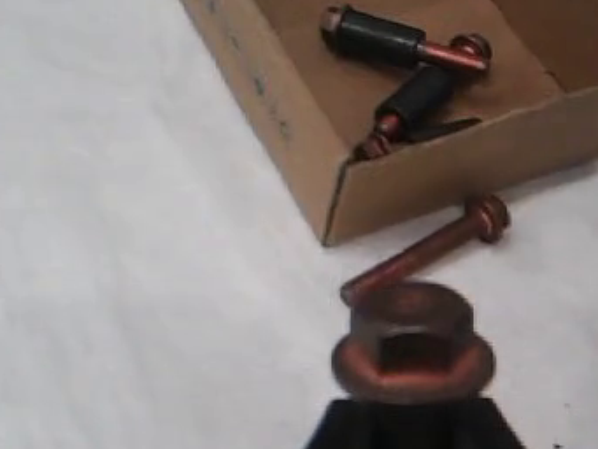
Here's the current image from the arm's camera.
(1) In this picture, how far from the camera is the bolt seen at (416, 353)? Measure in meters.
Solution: Maybe 0.098 meters.
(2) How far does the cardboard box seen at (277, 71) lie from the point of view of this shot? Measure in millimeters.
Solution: I'd estimate 309 millimeters.
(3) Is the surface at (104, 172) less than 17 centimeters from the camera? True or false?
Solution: False.
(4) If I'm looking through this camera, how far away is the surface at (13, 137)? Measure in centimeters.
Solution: 33.0 centimeters from the camera.
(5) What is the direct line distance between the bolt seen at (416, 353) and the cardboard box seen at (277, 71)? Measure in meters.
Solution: Close to 0.223 meters.
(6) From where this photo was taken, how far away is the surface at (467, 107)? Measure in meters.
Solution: It's roughly 0.371 meters from the lens.
